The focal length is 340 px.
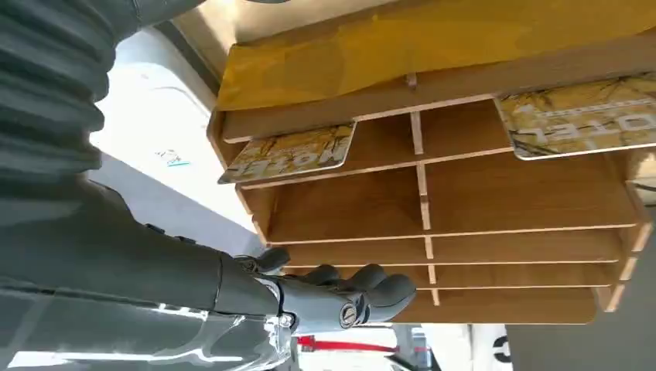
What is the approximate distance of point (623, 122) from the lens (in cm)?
10.8

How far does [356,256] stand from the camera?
21.9 cm

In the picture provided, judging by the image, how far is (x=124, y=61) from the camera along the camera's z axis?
0.575 ft

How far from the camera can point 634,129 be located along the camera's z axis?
0.105 meters

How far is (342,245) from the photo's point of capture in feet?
0.739

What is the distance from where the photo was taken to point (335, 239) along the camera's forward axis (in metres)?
0.205

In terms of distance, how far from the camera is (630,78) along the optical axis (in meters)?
0.123

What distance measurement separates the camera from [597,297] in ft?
0.700

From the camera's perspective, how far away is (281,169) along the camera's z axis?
0.129 metres
